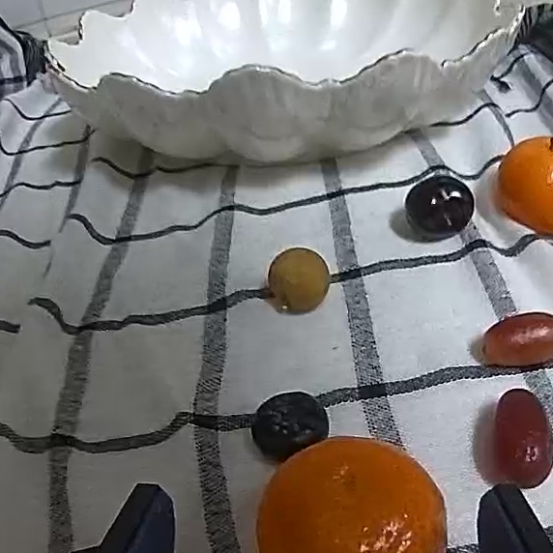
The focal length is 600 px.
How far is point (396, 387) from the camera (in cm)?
19.0
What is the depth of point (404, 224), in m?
0.25
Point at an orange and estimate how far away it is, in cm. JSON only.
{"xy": [350, 519], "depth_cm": 12.3}
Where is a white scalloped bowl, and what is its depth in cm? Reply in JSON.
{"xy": [307, 96], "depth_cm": 22.9}
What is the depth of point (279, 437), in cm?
16.8
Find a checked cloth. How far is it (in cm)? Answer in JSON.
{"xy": [39, 327], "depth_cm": 20.5}
